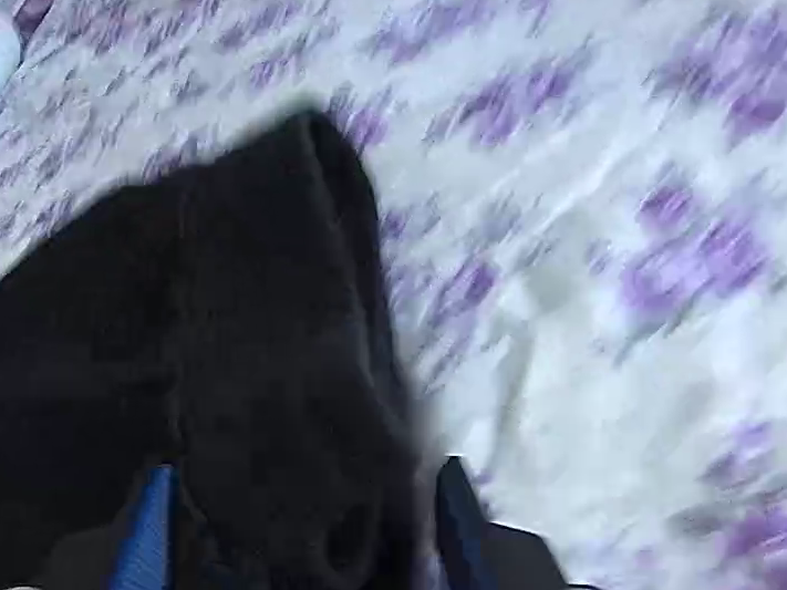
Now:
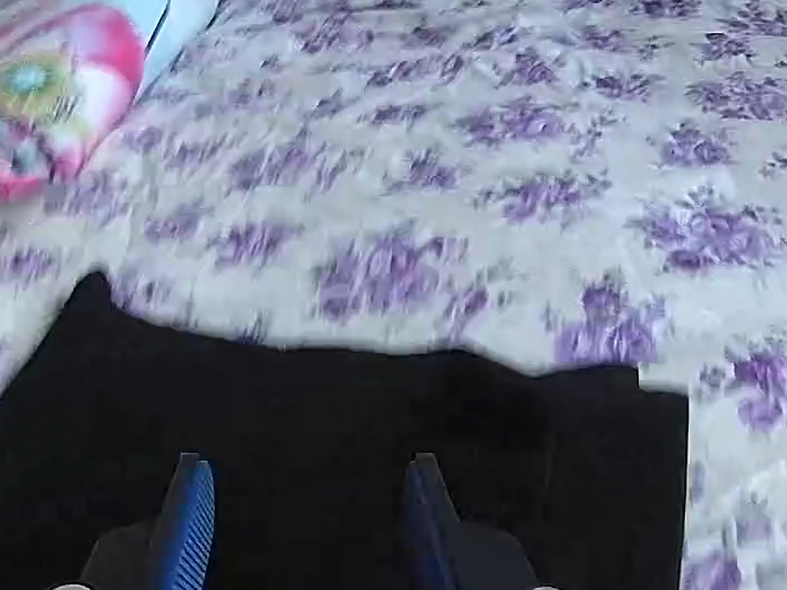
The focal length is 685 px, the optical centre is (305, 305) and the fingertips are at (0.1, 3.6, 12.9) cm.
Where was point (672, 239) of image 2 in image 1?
[397, 41]
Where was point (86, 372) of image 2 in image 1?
out of view
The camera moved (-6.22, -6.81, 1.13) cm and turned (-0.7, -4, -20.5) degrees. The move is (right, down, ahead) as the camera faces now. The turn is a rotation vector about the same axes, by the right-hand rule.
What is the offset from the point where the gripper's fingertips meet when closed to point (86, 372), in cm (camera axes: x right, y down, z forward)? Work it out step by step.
In image 1: out of view, so can't triangulate
Depth: about 30.2 cm
Right of the camera: about -10.1 cm
Down from the camera: about 3.1 cm
Offset = (right, down, depth) - fingertips = (-10.1, 3.1, 30.2) - (0.1, 3.6, 12.9) = (-10.2, -0.5, 17.3) cm
Between the fingers? no
